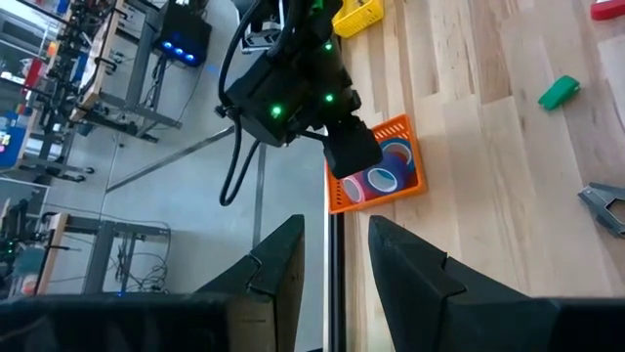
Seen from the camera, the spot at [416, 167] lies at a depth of 41 centimetres.
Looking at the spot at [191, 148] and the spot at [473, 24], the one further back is the spot at [191, 148].
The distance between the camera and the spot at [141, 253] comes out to 283 centimetres.
